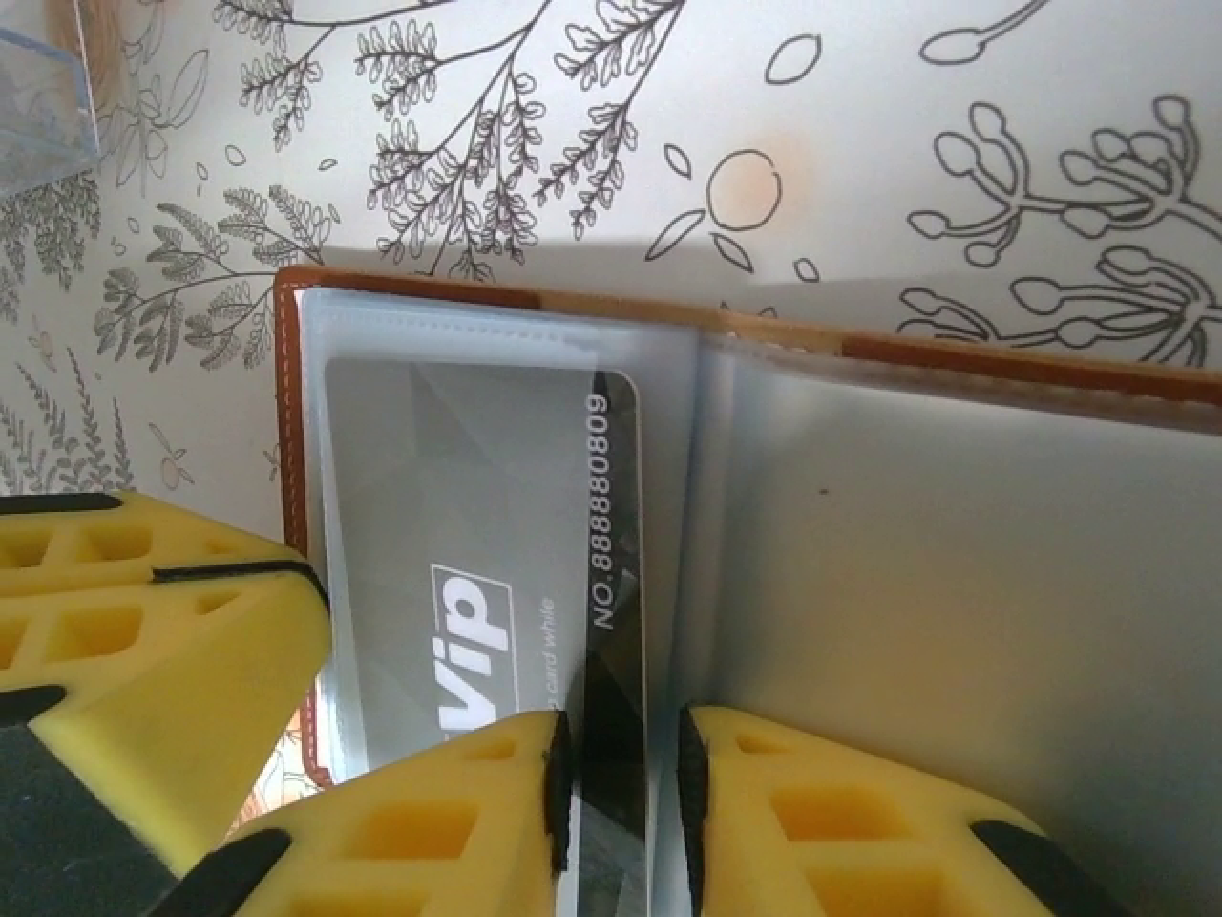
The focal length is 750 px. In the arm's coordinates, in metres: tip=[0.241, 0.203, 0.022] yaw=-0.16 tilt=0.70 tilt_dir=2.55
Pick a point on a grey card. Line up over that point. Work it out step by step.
Grey card: pixel (478, 497)
Where the gripper would land: (626, 742)
Error right in the image ≈ -0.021 m
Error up in the image ≈ 0.030 m
Image right, in the arm's axes = (cos(yaw), sin(yaw)) = (cos(-0.16), sin(-0.16)) = (0.987, -0.159)
Image up, in the arm's axes = (-sin(yaw), cos(yaw)) = (0.159, 0.987)
Move = error right × image right + error up × image up = -0.021 × (0.987, -0.159) + 0.030 × (0.159, 0.987) = (-0.016, 0.033) m
New position = tip + move = (0.241, 0.203) + (-0.016, 0.033) = (0.225, 0.236) m
Length of the move = √((-0.016)² + 0.033²) = 0.037 m
Lined up before the move (within 0.02 m)? 0.037 ≥ 0.02, so no
